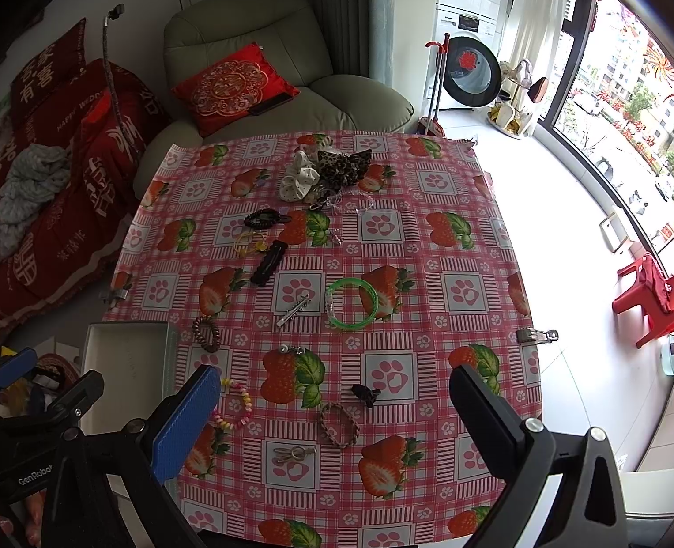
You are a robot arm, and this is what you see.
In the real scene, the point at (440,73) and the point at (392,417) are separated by 141.7 centimetres, point to point.
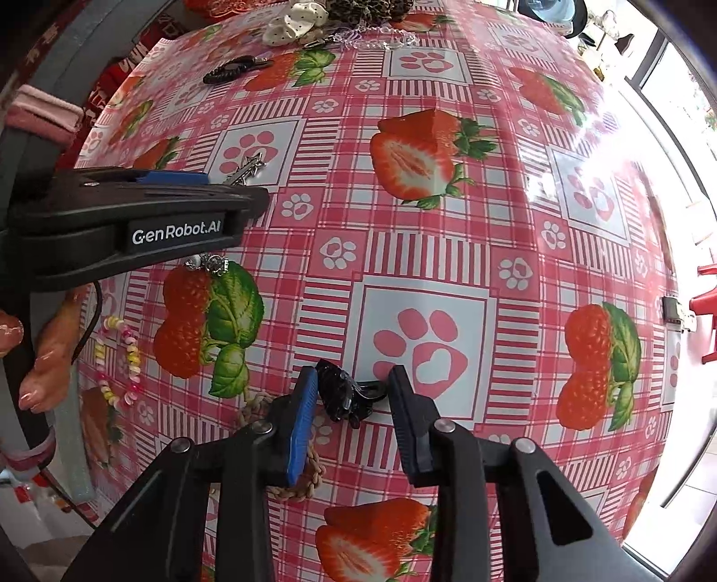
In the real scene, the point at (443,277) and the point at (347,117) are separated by 13.1 centimetres, point to point.
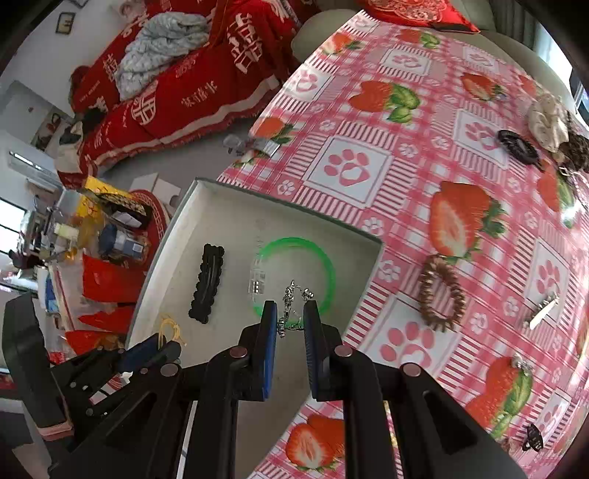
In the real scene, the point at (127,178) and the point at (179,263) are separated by 169.0 centimetres, point to point.
